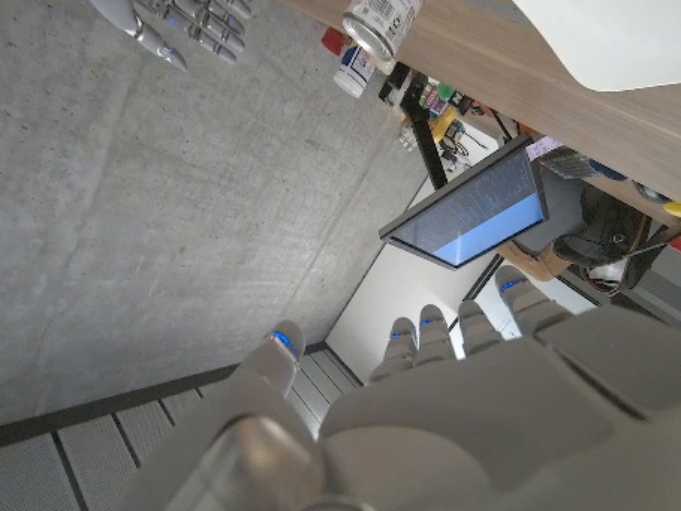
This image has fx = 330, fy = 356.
viewer distance to point (370, 12) (millimetres): 339
distance from point (650, 210) to point (165, 197) (millimetres): 1578
sensor-to-point (47, 161) distance (millimetres): 879
3D dist point (47, 161) to point (370, 12) (millimetres): 943
distance camera to point (165, 197) (millimetres): 1154
point (650, 210) camera range (millimetres): 1030
farther target (point (400, 152), point (265, 251)): point (400, 152)
sensor-to-point (392, 195) distance (millimetres): 2312
